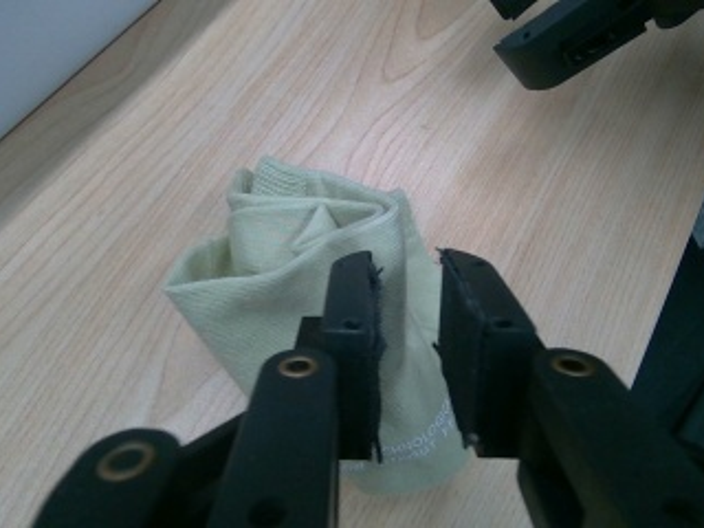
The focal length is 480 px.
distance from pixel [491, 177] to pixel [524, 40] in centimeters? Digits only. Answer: 5.1
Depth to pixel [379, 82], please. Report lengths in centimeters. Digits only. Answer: 19.7
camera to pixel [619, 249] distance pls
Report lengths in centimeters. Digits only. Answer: 17.8
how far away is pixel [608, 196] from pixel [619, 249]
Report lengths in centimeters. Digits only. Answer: 2.2
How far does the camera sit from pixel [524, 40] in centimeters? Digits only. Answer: 15.1
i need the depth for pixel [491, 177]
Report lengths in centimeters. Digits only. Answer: 18.5
